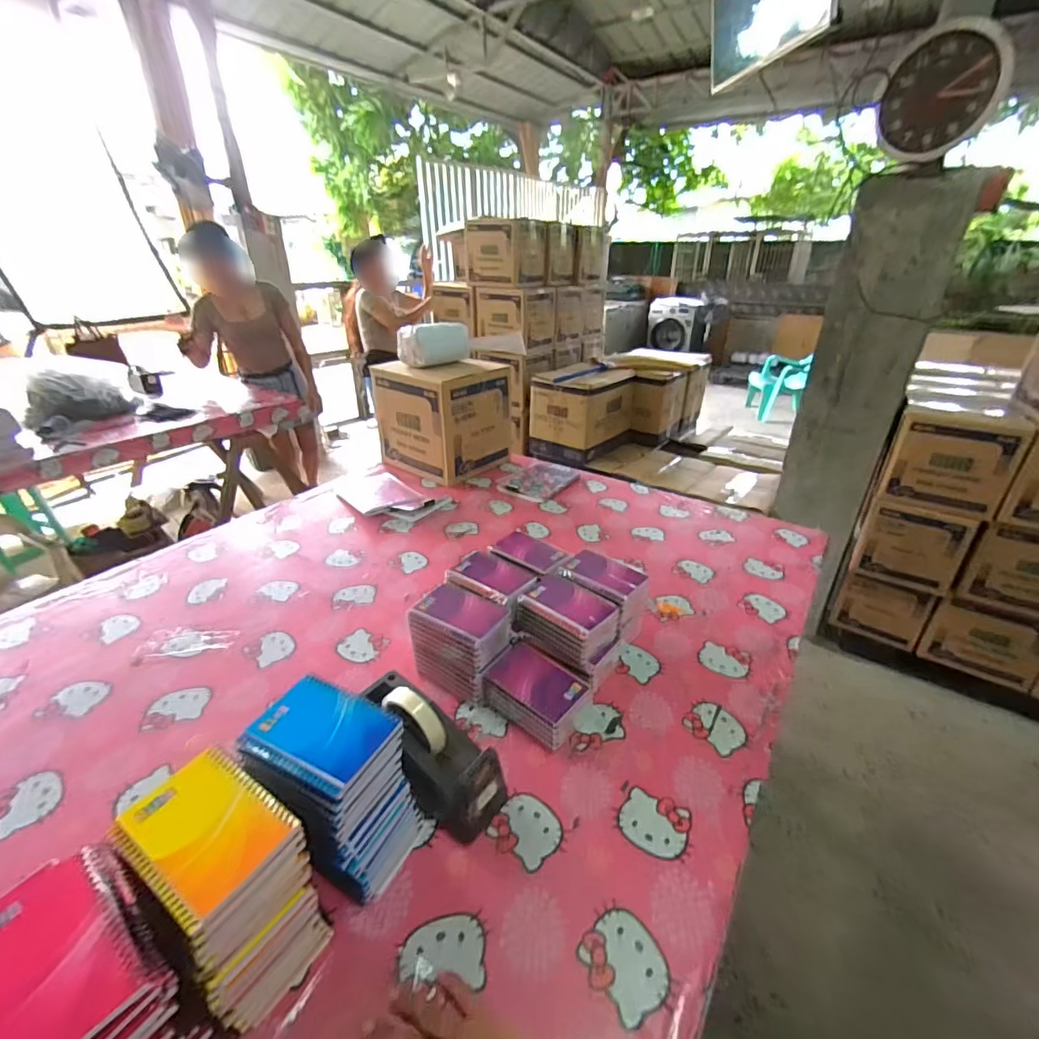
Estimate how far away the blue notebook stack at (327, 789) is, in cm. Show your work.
Opposite edges: (283, 694), (404, 862)
True span ≈ 22.2 cm
Span in the image = √((404 − 283)² + (862 − 694)²) = 207 px
Focal length ≈ 490 px
Distance from the camera = focal length × true span / span in the image = 490 × 22.2 / 207 = 52.6 cm
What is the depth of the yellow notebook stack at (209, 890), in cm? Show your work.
Opposite edges: (171, 775), (294, 987)
True span ≈ 22.0 cm
Span in the image = √((294 − 171)² + (987 − 775)²) = 245 px
Distance from the camera = focal length × true span / span in the image = 490 × 22.0 / 245 = 44.0 cm
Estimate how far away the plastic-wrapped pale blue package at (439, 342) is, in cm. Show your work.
Opposite edges: (397, 347), (471, 341)
True span ≈ 21.7 cm
Span in the image = √((471 − 397)² + (347 − 341)²) = 74 px
Distance from the camera = focal length × true span / span in the image = 490 × 21.7 / 74 = 143.7 cm
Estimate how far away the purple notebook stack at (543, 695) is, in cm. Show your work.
Opposite edges: (488, 667), (575, 725)
True span ≈ 15.1 cm
Span in the image = √((575 − 488)² + (725 − 667)²) = 105 px
Distance from the camera = focal length × true span / span in the image = 490 × 15.1 / 105 = 70.5 cm
